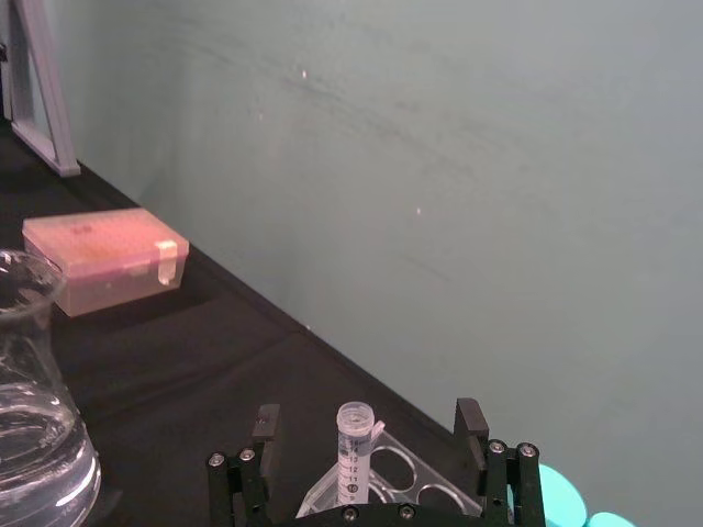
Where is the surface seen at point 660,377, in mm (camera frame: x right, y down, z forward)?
(436, 158, 601)

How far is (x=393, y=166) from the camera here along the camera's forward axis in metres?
0.748

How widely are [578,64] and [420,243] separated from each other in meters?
0.348

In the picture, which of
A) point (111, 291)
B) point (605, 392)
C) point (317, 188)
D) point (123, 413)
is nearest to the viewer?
point (123, 413)

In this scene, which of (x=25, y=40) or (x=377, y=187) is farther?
(x=377, y=187)

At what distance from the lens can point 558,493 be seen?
205 millimetres

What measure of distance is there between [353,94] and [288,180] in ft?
0.710

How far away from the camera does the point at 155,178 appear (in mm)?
1102

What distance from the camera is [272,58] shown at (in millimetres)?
821

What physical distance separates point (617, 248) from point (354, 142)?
45.2cm

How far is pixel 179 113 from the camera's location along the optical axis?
0.990 meters

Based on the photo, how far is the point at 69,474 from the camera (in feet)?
0.704

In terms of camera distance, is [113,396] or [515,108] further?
[515,108]

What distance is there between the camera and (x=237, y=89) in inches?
34.71

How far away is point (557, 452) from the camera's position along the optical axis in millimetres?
721

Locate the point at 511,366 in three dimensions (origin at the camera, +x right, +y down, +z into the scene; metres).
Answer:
(0.271, 0.171, 0.724)

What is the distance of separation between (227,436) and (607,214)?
555 mm
